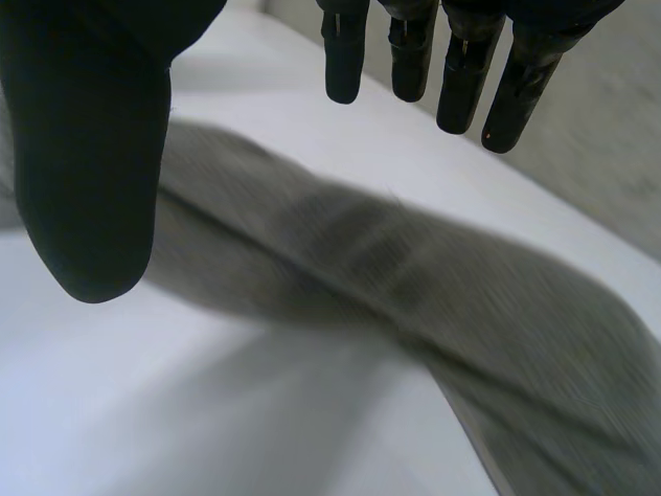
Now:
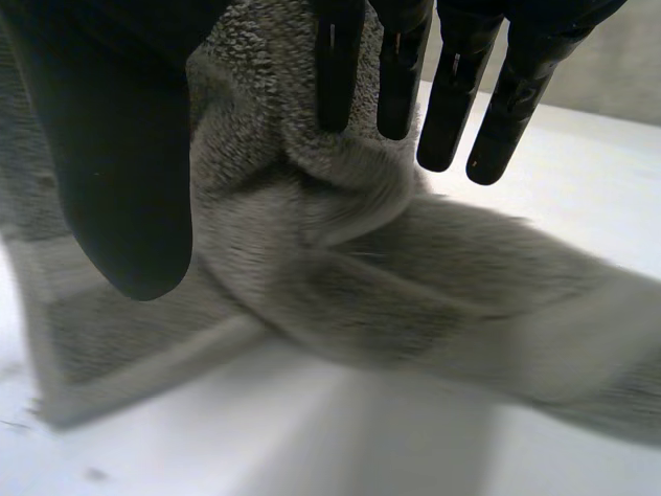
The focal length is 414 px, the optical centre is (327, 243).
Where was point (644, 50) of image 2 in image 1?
[580, 130]
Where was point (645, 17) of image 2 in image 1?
[587, 101]
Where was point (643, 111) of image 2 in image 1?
[566, 181]
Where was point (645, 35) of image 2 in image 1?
[584, 116]
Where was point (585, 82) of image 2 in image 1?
[529, 140]
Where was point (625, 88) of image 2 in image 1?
[558, 157]
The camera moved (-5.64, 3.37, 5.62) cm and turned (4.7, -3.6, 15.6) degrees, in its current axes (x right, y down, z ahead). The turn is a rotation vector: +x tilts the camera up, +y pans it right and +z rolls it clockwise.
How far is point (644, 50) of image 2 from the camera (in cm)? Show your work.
In image 1: (580, 130)
Lens distortion: small
Corrected for the turn = (580, 130) rotated by (-4.7, 3.6, -15.6) degrees = (573, 94)
Parallax in x = 573 − 644 = -71 px
Pixels from centre = 573 − 327 = 246 px
Depth = (focal length × move right − pixels from centre × move ahead) / parallax = (414 × (-5.64) − 246 × 5.62) / (-71) = (-2334.96 − 1382.52) / (-71) = -3717.48 / (-71) = 52.4 cm
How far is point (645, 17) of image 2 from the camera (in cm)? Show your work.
In image 1: (587, 101)
Lens distortion: small
Corrected for the turn = (587, 101) rotated by (-4.7, 3.6, -15.6) degrees = (571, 65)
Parallax in x = 571 − 645 = -74 px
Pixels from centre = 571 − 327 = 244 px
Depth = (focal length × move right − pixels from centre × move ahead) / parallax = (414 × (-5.64) − 244 × 5.62) / (-74) = (-2334.96 − 1371.28) / (-74) = -3706.24 / (-74) = 50.1 cm
